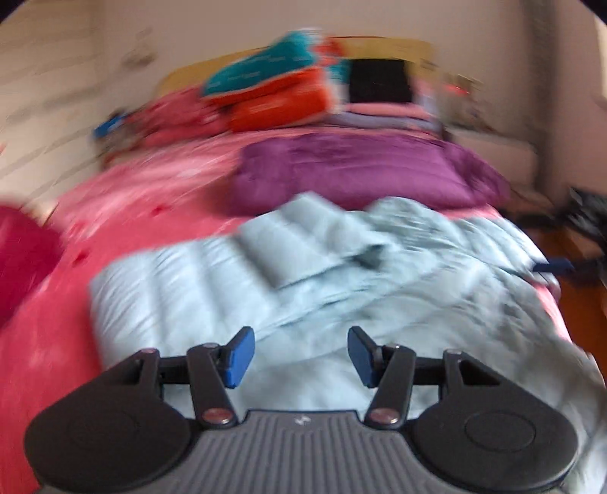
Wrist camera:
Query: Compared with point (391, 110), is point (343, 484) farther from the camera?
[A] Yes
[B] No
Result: [B]
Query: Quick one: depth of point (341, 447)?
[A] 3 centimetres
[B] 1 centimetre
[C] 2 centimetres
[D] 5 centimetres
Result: [D]
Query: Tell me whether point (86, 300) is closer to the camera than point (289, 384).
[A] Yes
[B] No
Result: [B]
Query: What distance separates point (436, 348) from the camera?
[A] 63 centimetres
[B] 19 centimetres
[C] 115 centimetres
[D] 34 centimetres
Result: [B]
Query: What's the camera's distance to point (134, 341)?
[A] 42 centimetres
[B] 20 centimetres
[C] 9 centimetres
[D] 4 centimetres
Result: [B]
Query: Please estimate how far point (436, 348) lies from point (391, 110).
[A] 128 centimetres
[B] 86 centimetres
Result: [A]
